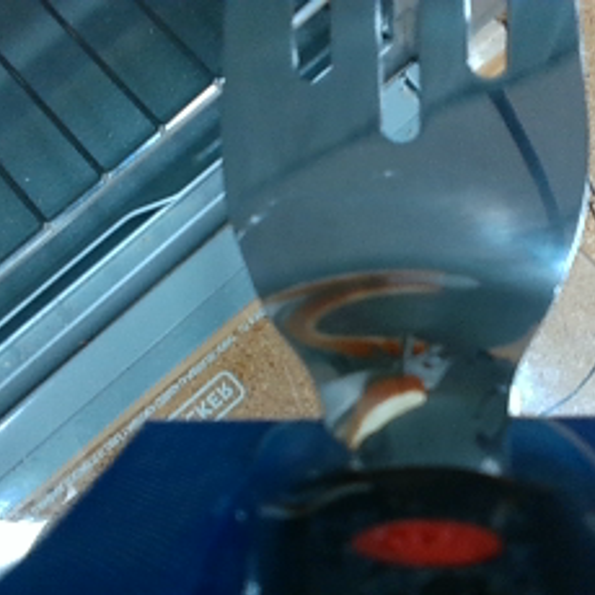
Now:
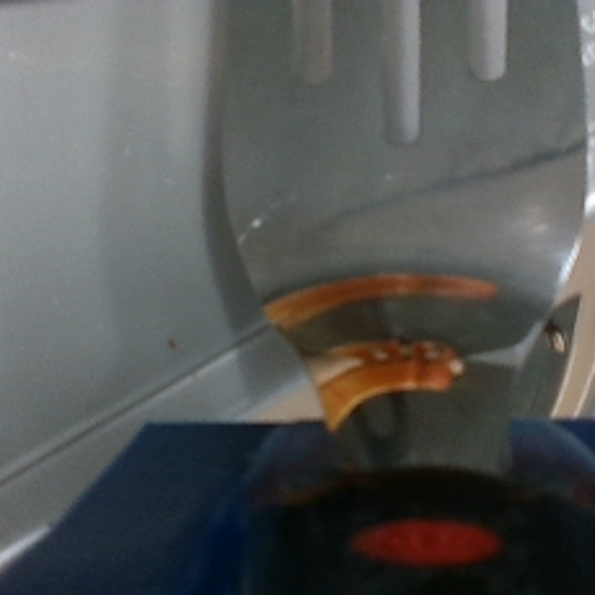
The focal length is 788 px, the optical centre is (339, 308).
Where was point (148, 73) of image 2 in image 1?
out of view
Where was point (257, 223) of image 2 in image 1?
moved
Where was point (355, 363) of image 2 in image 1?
moved
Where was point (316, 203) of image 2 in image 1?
moved
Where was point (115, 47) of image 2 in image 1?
out of view
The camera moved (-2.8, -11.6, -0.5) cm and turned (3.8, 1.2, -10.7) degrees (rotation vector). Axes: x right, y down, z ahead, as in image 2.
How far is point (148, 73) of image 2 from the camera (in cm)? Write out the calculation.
In image 1: out of view, so can't triangulate
Depth by eye ≈ 11.9 cm
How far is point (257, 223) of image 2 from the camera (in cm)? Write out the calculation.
In image 1: it moved, so can't triangulate
Depth by eye ≈ 10.3 cm
